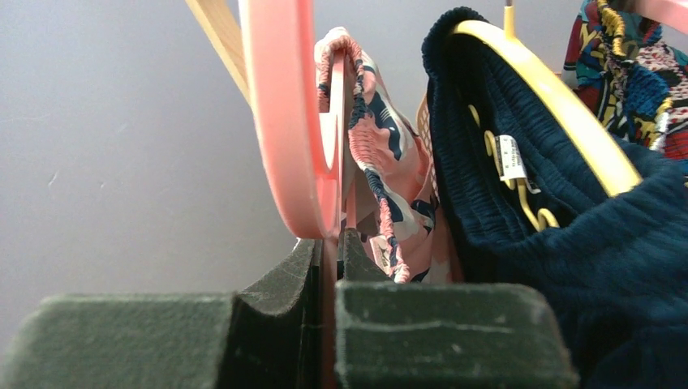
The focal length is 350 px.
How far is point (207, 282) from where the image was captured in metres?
0.589

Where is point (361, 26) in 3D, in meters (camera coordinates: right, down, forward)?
(0.018, -0.276, 0.582)

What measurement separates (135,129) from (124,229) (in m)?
0.140

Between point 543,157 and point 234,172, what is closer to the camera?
point 543,157

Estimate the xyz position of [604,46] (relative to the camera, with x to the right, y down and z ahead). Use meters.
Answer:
(0.185, -0.107, 0.253)

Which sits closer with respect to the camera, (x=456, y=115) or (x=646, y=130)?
(x=646, y=130)

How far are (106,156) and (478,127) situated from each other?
45.9cm

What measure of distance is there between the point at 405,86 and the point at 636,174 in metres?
0.531

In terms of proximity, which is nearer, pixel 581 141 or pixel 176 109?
pixel 581 141

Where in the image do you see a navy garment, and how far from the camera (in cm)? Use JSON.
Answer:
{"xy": [535, 243], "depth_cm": 17.4}

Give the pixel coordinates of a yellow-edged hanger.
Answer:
(560, 97)

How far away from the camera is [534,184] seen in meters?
0.231

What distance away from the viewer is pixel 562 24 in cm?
49.5

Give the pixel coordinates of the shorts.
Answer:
(381, 162)

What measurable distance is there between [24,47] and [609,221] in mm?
551

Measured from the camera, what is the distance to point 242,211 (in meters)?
0.648

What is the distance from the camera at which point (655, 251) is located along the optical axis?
0.113m

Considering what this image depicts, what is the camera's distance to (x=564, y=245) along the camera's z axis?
5.67 inches

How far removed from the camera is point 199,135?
0.570 metres

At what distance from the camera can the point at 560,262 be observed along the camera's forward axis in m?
0.164
